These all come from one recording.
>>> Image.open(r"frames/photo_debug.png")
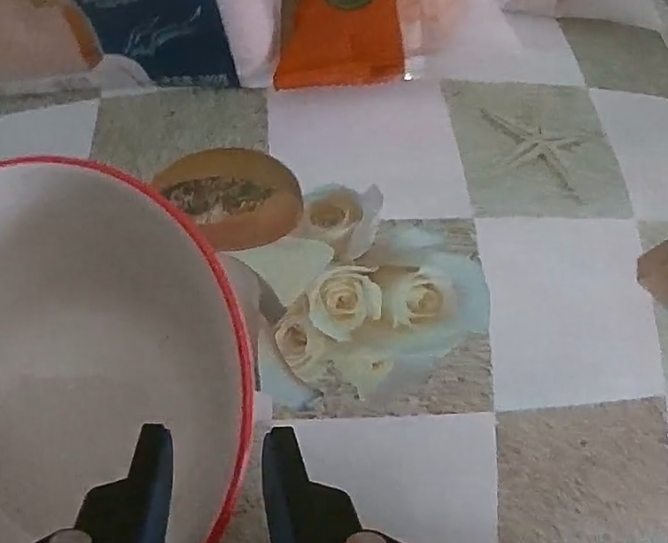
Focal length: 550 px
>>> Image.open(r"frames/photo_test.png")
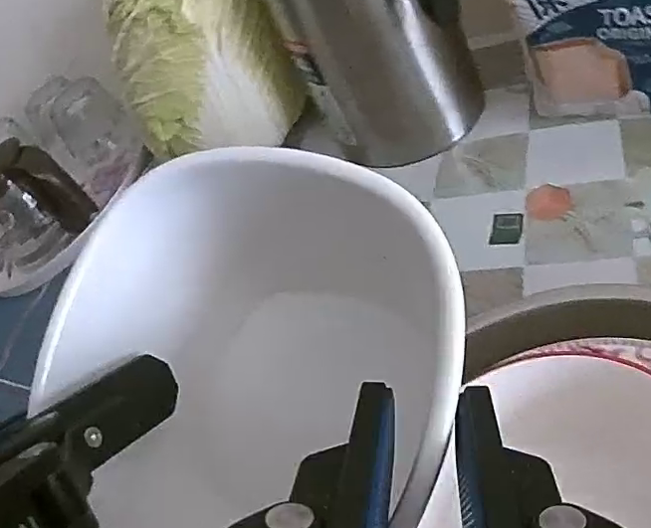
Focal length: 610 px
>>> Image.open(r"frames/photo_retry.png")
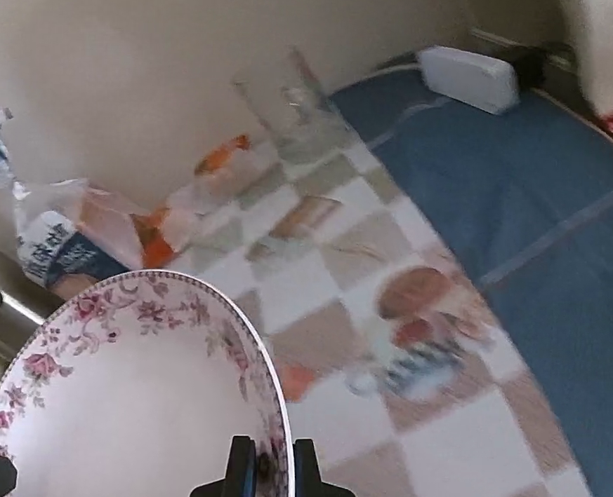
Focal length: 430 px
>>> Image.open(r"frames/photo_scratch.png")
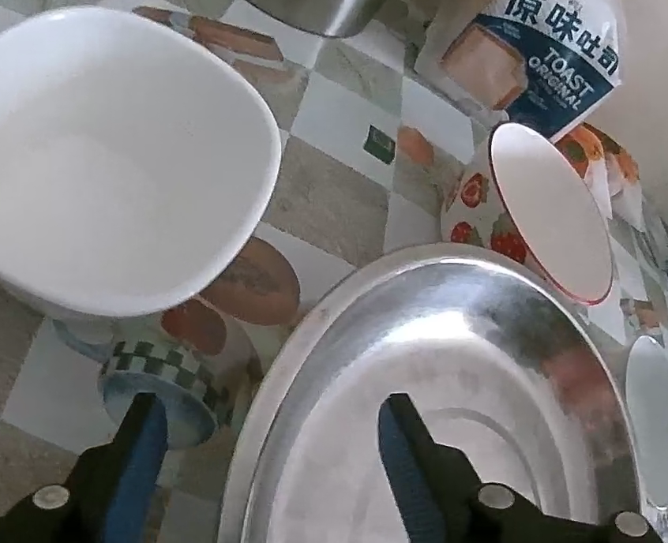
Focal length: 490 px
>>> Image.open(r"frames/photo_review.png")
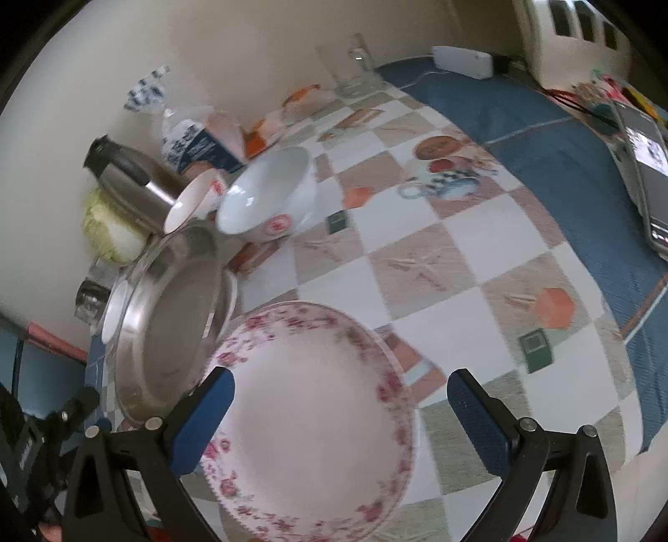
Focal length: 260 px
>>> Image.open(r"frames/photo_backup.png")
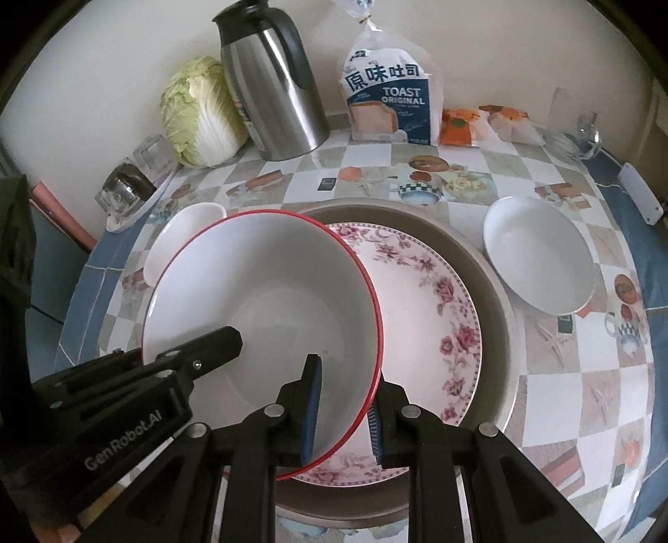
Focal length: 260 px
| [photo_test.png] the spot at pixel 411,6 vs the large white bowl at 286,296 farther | the spot at pixel 411,6 |
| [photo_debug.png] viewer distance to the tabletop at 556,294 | 16.9 centimetres |
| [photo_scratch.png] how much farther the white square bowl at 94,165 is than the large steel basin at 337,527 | 3.5 centimetres |
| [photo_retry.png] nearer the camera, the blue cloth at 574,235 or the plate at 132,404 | the plate |
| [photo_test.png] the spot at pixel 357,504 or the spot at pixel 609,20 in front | the spot at pixel 357,504 |
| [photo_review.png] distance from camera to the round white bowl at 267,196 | 26.0 centimetres |
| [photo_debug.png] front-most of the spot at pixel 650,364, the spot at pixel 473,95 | the spot at pixel 650,364 |
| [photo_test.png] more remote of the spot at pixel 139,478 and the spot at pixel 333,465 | the spot at pixel 139,478 |
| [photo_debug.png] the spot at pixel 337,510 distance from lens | 8.6 centimetres |
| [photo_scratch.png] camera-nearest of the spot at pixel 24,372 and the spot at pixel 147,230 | the spot at pixel 24,372 |
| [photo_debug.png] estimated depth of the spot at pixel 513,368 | 16.0 centimetres |
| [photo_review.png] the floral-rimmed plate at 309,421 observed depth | 16.2 centimetres |
